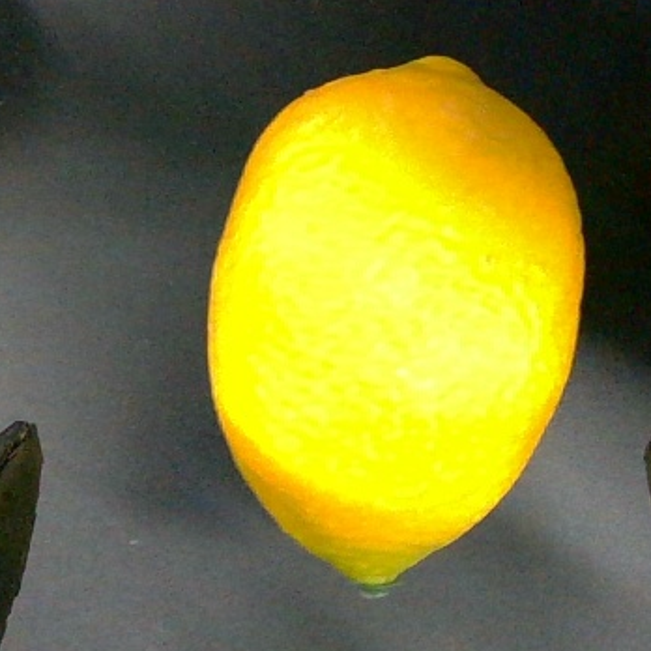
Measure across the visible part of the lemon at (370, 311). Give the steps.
True size ≈ 5.7 cm
Edges: (216, 260), (567, 377)
Size in the image = √((567 - 216)² + (377 - 260)²) = 370 px
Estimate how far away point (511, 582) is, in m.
0.161
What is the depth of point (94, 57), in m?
0.184
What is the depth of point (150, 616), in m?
0.166
